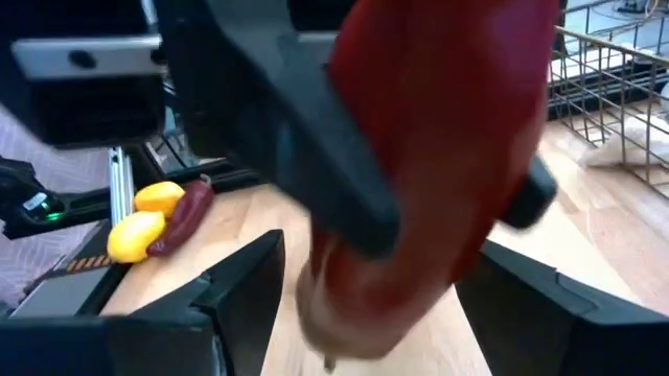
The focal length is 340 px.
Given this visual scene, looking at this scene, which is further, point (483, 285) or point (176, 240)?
point (176, 240)

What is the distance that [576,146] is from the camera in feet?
1.21

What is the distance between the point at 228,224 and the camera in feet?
1.38

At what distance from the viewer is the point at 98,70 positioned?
103mm

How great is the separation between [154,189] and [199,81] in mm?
418

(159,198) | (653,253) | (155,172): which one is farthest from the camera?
(155,172)

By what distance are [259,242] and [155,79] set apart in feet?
0.23

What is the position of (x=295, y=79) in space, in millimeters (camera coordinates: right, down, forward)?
(-7, -20, 62)

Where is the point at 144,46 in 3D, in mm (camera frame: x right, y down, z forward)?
(-56, -42, 100)

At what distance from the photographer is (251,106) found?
70 millimetres

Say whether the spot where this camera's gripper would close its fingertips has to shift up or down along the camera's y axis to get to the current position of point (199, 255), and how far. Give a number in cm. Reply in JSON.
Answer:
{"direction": "down", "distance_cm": 5.8}

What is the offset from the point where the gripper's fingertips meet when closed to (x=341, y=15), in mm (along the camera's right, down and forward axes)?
(-8, -76, 4)

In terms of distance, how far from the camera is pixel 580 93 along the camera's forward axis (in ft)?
1.38

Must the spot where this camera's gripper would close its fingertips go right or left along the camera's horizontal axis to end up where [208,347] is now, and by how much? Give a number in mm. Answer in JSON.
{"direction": "left", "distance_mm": 31}

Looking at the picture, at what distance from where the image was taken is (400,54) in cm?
4.9

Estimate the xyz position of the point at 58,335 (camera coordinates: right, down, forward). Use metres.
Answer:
(-0.029, 0.016, 0.035)

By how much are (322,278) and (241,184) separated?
1.407 feet

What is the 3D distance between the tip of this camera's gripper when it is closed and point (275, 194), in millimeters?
353

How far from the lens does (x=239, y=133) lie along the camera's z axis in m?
0.08

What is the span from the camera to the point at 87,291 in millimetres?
378

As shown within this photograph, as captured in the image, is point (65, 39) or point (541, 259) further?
point (541, 259)

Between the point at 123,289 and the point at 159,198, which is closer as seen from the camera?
the point at 123,289

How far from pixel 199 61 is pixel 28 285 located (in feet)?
7.84

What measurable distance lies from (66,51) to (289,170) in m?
0.08

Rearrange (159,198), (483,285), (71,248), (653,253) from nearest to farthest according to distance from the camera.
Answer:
(483,285)
(653,253)
(159,198)
(71,248)

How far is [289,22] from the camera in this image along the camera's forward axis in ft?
0.23

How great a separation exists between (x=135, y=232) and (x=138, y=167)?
118 mm
